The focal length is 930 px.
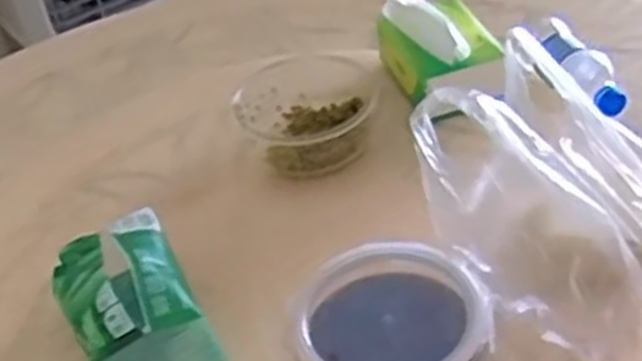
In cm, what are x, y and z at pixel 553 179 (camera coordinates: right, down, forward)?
(16.6, -0.1, 65.5)

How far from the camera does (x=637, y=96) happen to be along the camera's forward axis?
975 millimetres

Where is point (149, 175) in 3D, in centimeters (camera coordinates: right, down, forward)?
(-18.1, -0.5, 99.5)

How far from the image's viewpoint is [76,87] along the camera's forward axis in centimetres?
118.9

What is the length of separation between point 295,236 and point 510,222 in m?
0.288

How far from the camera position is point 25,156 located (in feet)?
3.561

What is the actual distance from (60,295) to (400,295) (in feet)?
0.923

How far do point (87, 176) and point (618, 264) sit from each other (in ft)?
1.934

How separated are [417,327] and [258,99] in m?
0.388

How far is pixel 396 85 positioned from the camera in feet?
3.341

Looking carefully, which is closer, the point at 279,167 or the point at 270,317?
the point at 270,317

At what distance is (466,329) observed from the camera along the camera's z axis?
681mm

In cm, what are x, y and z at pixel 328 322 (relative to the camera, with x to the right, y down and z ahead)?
(0.6, 10.4, 68.2)

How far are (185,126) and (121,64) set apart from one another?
0.239m

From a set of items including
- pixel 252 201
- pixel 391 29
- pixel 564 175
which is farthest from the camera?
pixel 391 29

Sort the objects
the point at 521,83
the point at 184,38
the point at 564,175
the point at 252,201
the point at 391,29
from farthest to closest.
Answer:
1. the point at 184,38
2. the point at 391,29
3. the point at 252,201
4. the point at 521,83
5. the point at 564,175

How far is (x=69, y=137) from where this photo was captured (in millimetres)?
1092

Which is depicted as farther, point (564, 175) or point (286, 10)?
point (286, 10)

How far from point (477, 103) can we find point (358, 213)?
299 mm

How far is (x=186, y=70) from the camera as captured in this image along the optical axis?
3.939 ft

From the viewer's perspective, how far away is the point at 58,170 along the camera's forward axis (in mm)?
1041

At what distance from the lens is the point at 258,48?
1251 mm
